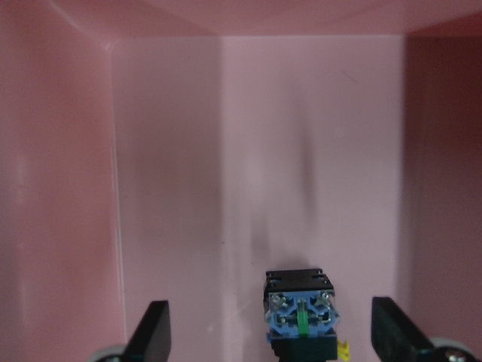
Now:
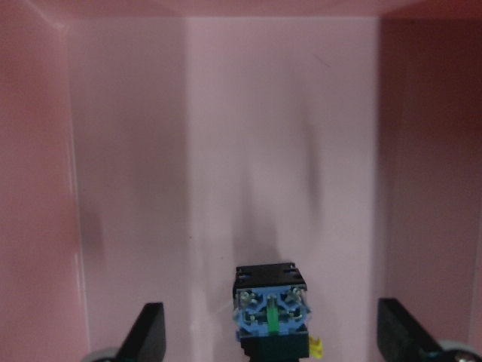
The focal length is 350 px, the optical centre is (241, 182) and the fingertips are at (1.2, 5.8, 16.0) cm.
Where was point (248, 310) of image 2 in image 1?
[280, 313]
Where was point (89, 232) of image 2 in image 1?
[129, 232]
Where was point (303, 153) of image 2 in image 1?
[330, 164]
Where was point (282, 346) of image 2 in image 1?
[311, 348]
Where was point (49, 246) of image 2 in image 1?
[94, 243]
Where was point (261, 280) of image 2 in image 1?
[291, 285]
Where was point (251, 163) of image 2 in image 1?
[280, 173]
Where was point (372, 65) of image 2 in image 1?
[397, 81]
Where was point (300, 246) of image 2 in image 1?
[328, 253]
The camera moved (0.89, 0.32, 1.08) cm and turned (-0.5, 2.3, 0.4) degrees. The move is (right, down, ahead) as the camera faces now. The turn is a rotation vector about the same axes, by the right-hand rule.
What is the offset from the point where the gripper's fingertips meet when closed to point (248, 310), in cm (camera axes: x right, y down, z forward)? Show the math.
Same point in image 1: (280, 313)
Lens distortion: small
Corrected for the turn = (280, 313) rotated by (0.5, -2.3, -0.4) degrees = (267, 309)
Parallax in x = 267 - 248 = 19 px
Pixels from centre = 267 - 241 = 26 px
Depth = (focal length · move right - pixels from centre · move ahead) / parallax = (350 · 0.89 - 26 · 1.08) / 19 = (311.5 - 28.08) / 19 = 283.42 / 19 = 14.9 cm
Right of the camera = (x - centre x) · depth / focal length = (248 - 241) · 14.9 / 350 = 0.3 cm
Down from the camera = (y - centre y) · depth / focal length = (310 - 182) · 14.9 / 350 = 5.4 cm
Offset = (right, down, depth) - fingertips = (0.3, 5.4, 14.9) - (1.2, 5.8, 16.0) = (-0.9, -0.4, -1.1) cm
If I closed now, would that point be between the fingertips? yes
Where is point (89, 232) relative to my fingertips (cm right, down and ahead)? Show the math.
Same point in image 1: (129, 232)
Lens distortion: small
Corrected for the turn = (129, 232) rotated by (0.5, -2.3, -0.4) degrees = (114, 230)
Parallax in x = 114 - 89 = 25 px
Pixels from centre = 114 - 241 = -127 px
Depth = (focal length · move right - pixels from centre · move ahead) / parallax = (350 · 0.89 - (-127) · 1.08) / 25 = (311.5 - (-137.16)) / 25 = 448.66 / 25 = 17.9 cm
Right of the camera = (x - centre x) · depth / focal length = (89 - 241) · 17.9 / 350 = -7.8 cm
Down from the camera = (y - centre y) · depth / focal length = (232 - 182) · 17.9 / 350 = 2.6 cm
Offset = (right, down, depth) - fingertips = (-7.8, 2.6, 17.9) - (1.2, 5.8, 16.0) = (-9.0, -3.2, 1.9) cm
If I closed now, would that point be between the fingertips? no
